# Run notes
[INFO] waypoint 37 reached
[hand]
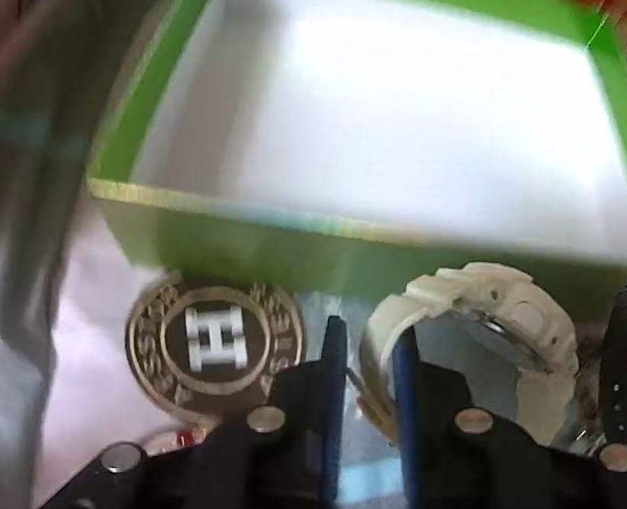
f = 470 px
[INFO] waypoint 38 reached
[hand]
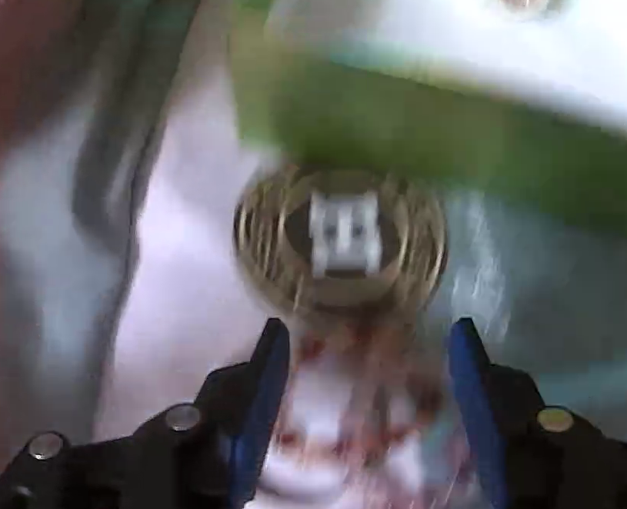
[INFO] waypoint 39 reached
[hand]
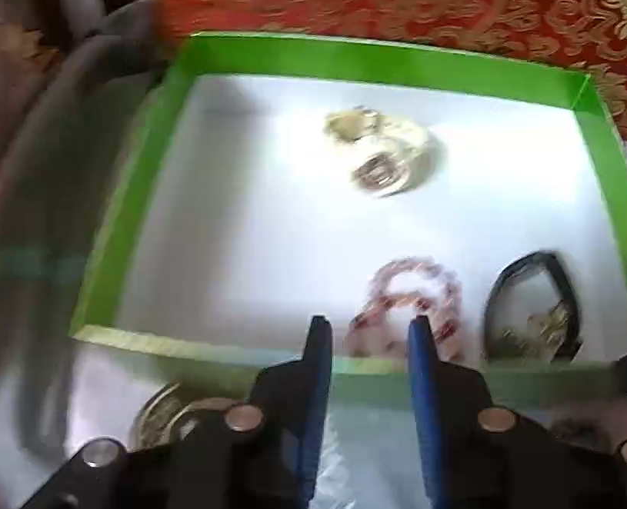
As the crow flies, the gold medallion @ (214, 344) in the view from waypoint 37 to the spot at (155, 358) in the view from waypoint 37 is 28 mm.
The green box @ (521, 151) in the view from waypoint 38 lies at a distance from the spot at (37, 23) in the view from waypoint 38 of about 172 mm.
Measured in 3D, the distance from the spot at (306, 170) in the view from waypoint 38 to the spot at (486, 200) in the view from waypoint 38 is 77 mm.
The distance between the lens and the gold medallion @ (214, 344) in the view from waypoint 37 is 208 mm.
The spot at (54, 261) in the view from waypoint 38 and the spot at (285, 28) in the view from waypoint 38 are 145 mm apart.
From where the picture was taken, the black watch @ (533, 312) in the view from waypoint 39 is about 253 mm away.
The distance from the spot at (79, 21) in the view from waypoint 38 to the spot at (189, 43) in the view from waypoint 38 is 62 mm.
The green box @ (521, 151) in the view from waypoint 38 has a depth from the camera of 150 mm.
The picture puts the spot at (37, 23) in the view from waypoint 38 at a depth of 124 mm.
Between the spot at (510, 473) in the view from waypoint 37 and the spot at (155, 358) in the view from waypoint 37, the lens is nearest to the spot at (510, 473) in the view from waypoint 37.
